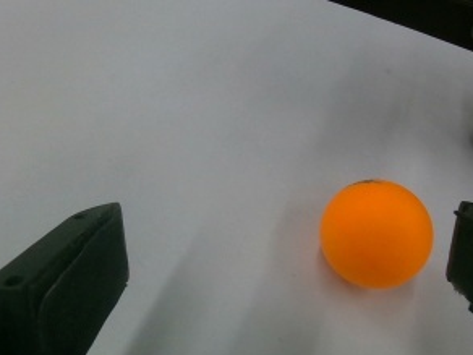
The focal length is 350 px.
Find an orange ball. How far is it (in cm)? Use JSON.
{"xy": [376, 224], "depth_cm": 11.7}
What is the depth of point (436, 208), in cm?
17.4
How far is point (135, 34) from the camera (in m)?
0.23
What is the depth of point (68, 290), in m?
0.07
